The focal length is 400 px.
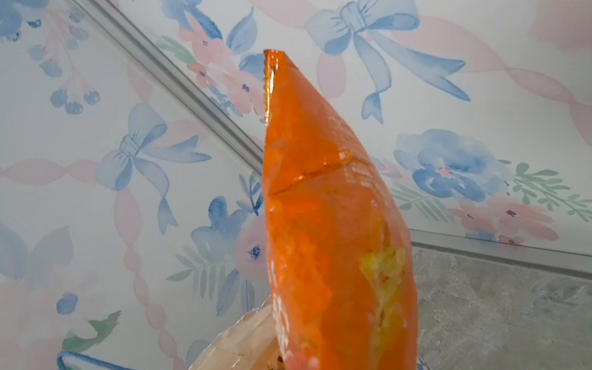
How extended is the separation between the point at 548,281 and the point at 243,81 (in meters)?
0.503

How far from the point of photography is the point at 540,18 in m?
0.297

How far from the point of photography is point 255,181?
83.9 centimetres

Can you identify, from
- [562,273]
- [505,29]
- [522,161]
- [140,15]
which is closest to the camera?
[505,29]

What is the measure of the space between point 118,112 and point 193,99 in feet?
0.396

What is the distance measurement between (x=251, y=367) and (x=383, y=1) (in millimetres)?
350

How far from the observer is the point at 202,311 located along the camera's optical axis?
0.772m

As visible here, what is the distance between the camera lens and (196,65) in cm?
67.4

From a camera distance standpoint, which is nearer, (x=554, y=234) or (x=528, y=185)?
(x=528, y=185)

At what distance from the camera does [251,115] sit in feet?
2.350

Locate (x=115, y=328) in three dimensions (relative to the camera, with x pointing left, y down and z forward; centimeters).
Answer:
(28.8, 21.9, 68.3)

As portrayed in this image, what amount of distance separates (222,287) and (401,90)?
521 mm

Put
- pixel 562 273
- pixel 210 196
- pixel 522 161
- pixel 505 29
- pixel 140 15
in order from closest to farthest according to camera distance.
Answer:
pixel 505 29, pixel 522 161, pixel 562 273, pixel 140 15, pixel 210 196

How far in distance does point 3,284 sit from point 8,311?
0.037 metres

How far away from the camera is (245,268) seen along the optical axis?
82.8cm

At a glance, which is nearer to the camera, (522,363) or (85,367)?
(522,363)

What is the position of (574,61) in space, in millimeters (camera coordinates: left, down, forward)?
(-227, -94, 307)

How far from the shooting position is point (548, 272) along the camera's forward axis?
19.33 inches

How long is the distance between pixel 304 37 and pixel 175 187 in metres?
0.388

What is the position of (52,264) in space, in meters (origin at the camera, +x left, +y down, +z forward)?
(0.355, 0.110, 0.631)

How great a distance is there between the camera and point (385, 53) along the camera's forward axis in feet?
1.376

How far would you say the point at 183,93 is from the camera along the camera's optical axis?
72.2cm

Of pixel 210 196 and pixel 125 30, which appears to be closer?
pixel 125 30
